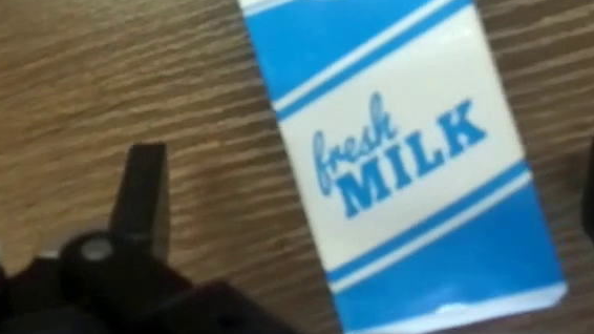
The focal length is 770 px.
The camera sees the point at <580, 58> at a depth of 0.178 m.
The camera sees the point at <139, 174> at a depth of 0.138 m.
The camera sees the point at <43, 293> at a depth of 0.114 m.
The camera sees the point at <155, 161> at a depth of 0.144 m.
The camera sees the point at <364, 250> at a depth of 0.144 m.
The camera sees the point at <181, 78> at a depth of 0.188 m.
